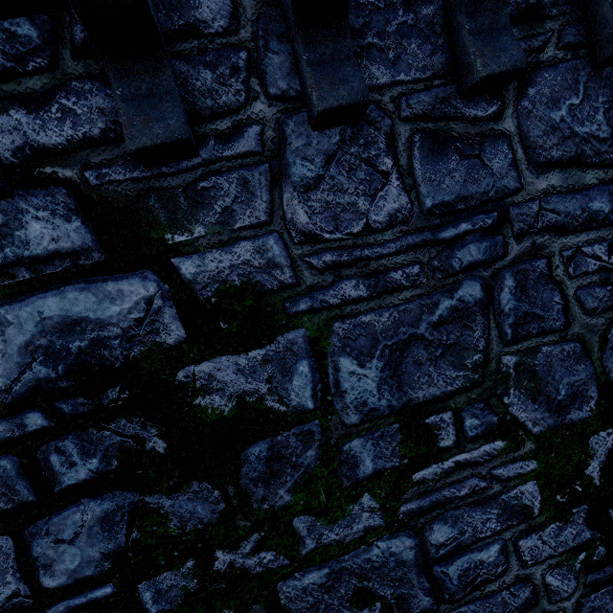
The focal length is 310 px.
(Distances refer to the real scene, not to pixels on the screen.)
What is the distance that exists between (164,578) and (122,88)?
9.69 ft

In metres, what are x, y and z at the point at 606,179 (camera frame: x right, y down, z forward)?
(2.16, -0.91, 2.21)

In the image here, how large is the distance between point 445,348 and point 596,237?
1.40m

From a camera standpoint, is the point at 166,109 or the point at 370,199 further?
the point at 370,199

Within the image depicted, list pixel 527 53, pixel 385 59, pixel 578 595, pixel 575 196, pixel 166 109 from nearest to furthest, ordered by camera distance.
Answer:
1. pixel 166 109
2. pixel 385 59
3. pixel 527 53
4. pixel 575 196
5. pixel 578 595

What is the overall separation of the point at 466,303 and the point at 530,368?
2.43 ft

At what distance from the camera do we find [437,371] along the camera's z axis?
217cm

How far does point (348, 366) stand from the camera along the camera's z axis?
6.77ft

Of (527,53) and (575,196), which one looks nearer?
(527,53)

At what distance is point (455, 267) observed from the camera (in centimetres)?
210

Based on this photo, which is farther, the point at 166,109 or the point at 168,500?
the point at 168,500

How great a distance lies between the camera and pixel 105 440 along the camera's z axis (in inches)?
73.7

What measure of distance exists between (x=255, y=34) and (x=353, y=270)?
4.84 ft

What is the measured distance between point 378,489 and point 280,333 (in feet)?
4.44

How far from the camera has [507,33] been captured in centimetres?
183

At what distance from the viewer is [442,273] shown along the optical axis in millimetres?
2094

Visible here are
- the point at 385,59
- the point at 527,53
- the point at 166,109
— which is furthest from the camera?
the point at 527,53

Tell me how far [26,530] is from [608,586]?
178 inches

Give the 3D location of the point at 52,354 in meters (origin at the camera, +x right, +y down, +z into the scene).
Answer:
(-1.47, 0.28, 1.77)

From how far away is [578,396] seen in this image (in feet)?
7.81

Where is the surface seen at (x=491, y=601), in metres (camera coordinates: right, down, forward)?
(1.50, 2.38, 2.47)

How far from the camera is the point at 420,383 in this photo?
216 cm

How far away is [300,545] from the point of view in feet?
7.07
